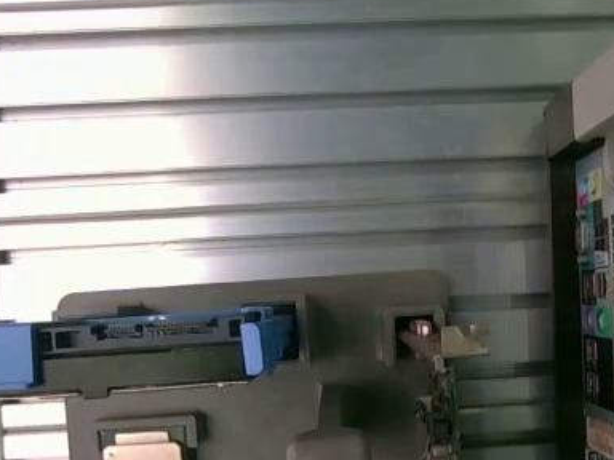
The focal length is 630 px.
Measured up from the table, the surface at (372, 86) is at 0.000 metres.
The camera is 0.358 metres above the table.
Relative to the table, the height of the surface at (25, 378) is 0.160 metres.
